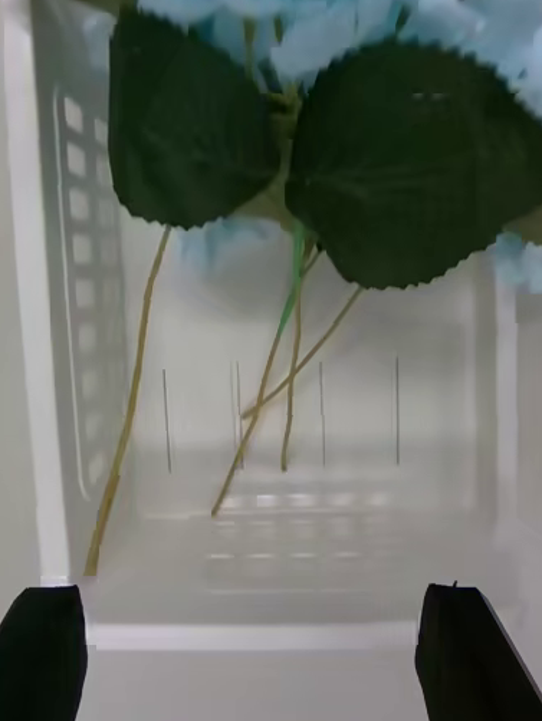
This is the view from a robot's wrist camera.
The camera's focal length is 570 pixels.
Prompt: Estimate the distance between the camera and the spot at pixel (52,546). Answer in mm. Answer in a sentence.
Response: The spot at pixel (52,546) has a depth from the camera of 304 mm.

Prompt: How much distance separates the camera from the spot at pixel (216,85)? Answer in mm. Answer in a sentence.
Response: From the viewpoint of this photo, the spot at pixel (216,85) is 219 mm away.

Prompt: Is the spot at pixel (363,675) more in the foreground than the spot at pixel (155,53)? Yes or no?
Response: no

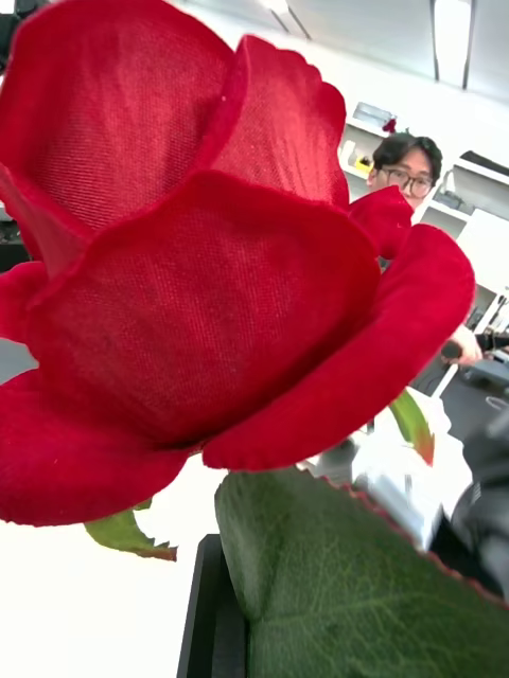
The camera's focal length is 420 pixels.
Prompt: Estimate the distance between the camera and the spot at pixel (350,29). Answer in mm. Answer in a sentence.
Response: The spot at pixel (350,29) has a depth from the camera of 4512 mm.

Prompt: How much distance separates the camera from the spot at pixel (75,624)? Answer in mm. Answer in a sentence.
Response: From the viewpoint of this photo, the spot at pixel (75,624) is 353 mm away.

Prompt: Is the spot at pixel (127,616) more in the foreground than the spot at pixel (479,33)? Yes or no?
Response: yes

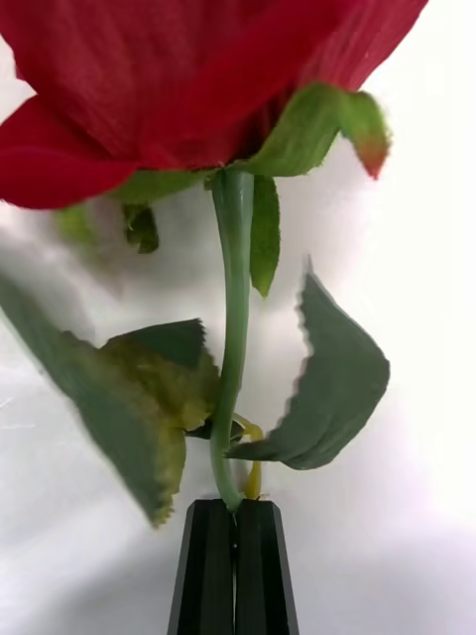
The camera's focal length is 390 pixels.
Prompt: Estimate the distance between the camera and the spot at pixel (441,84). Answer in mm. Answer in a sentence.
Response: The spot at pixel (441,84) has a depth from the camera of 136 mm.

Prompt: How much distance separates the camera from the spot at pixel (458,43)? Answer in mm. Answer in a sentence.
Response: From the viewpoint of this photo, the spot at pixel (458,43) is 136 mm away.

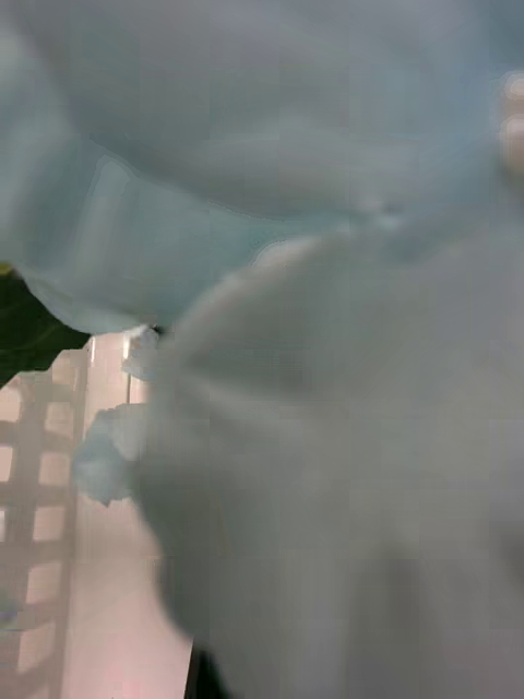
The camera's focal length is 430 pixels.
Prompt: Estimate the distance between the camera and the spot at pixel (109,545). Answer in mm. Answer in a sentence.
Response: The spot at pixel (109,545) has a depth from the camera of 222 mm.

Prompt: How much distance separates the camera from the spot at pixel (42,566)? Answer in mm. Answer in a sentence.
Response: From the viewpoint of this photo, the spot at pixel (42,566) is 202 mm away.

